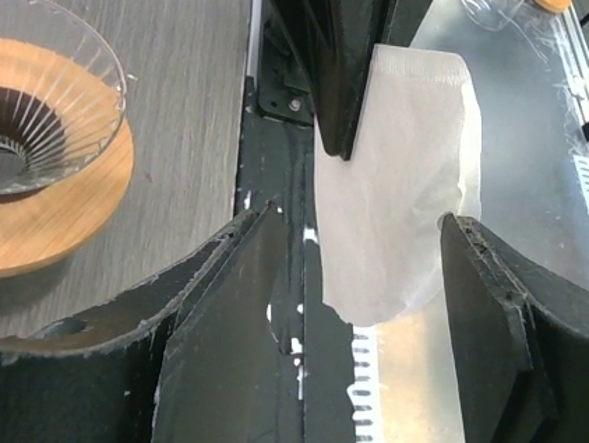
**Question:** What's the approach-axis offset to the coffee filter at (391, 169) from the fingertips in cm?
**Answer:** 2.7 centimetres

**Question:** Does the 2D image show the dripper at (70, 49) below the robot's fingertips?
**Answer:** no

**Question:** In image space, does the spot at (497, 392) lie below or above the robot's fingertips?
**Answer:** below

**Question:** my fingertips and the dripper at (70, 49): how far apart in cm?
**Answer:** 17.6 centimetres

